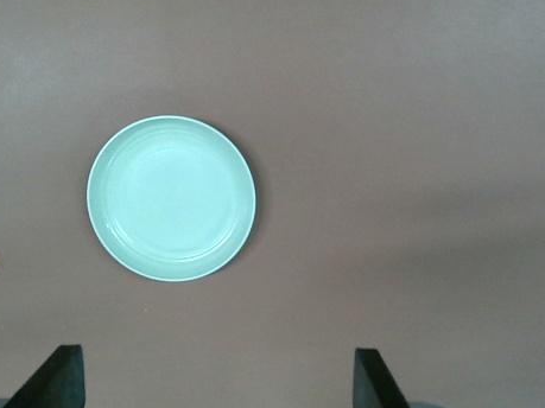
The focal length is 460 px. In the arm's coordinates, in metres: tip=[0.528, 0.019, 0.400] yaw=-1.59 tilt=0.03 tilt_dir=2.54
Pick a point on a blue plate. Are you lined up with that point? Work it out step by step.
Blue plate: at (170, 186)
Going straight down, the gripper lands at: (247, 195)
Gap right in the image ~ -0.094 m
Gap up in the image ~ 0.009 m
Image right, in the arm's axes = (cos(yaw), sin(yaw)) = (cos(-1.59), sin(-1.59)) = (-0.019, -1.000)
Image up, in the arm's axes = (-sin(yaw), cos(yaw)) = (1.000, -0.019)
Move = gap right * image right + gap up * image up = -0.094 * (-0.019, -1.000) + 0.009 * (1.000, -0.019) = (0.011, 0.094) m
Goal = tip + move = (0.528, 0.019) + (0.011, 0.094) = (0.539, 0.113) m
Distance to move = sqrt(0.011**2 + 0.094**2) = 0.095 m
Lined up (within 0.02 m)? 0.095 >= 0.02, so no
